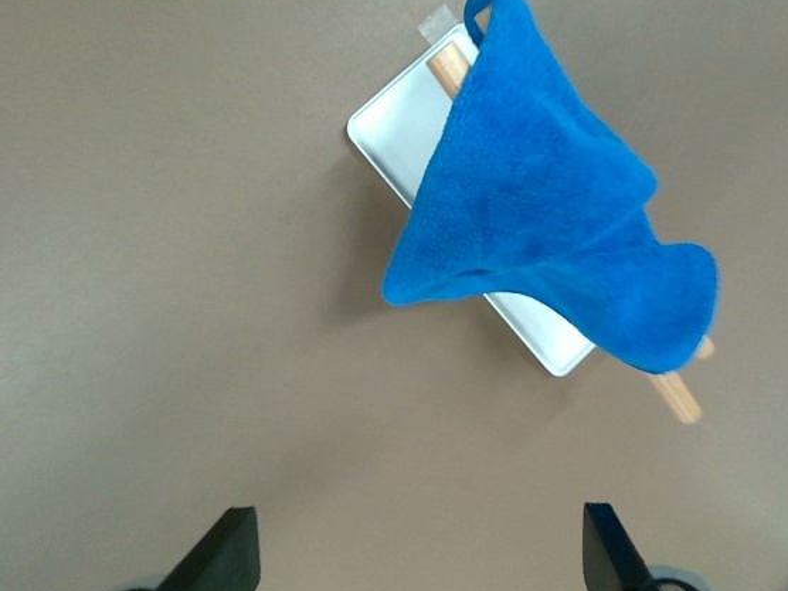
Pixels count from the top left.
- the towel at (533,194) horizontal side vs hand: Right.
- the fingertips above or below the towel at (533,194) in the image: Below.
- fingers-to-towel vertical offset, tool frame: 10.4 centimeters up.
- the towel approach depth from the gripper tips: 7.9 centimeters.
